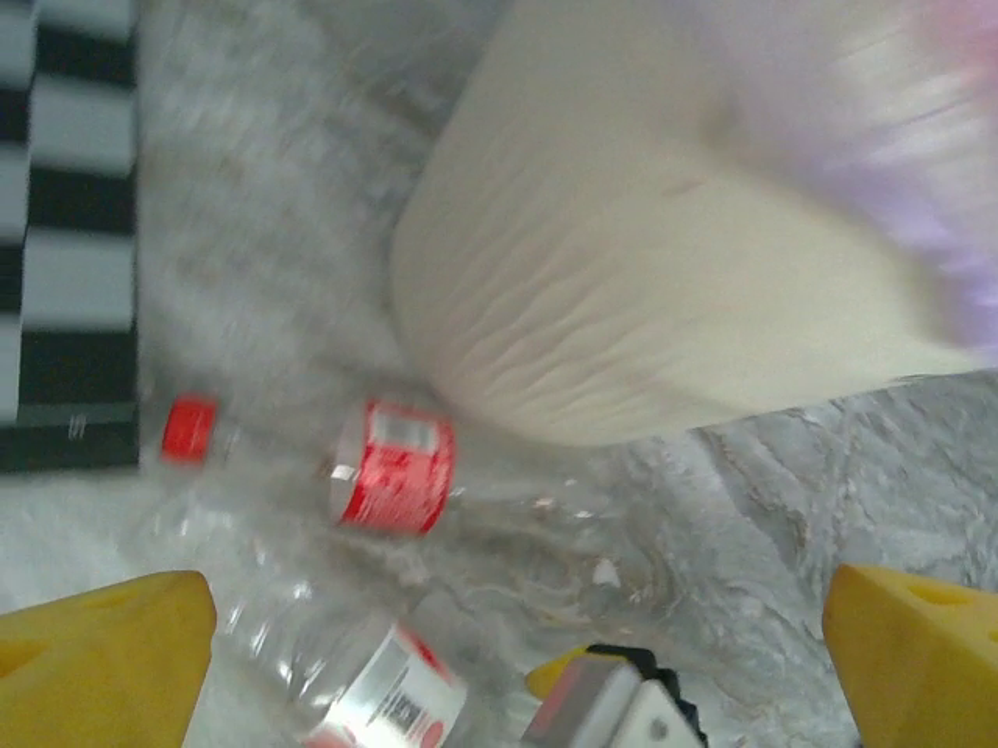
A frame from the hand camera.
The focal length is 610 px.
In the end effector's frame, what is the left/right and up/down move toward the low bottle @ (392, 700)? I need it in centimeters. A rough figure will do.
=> 5 cm to the left and 16 cm down
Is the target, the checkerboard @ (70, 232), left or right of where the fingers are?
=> left
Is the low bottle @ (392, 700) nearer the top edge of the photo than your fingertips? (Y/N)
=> N
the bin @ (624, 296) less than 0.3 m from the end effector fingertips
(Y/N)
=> Y
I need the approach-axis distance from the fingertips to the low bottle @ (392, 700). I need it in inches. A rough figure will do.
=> 4 in
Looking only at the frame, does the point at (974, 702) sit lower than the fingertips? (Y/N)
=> Y
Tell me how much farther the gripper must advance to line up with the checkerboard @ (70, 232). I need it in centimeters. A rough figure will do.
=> 20 cm
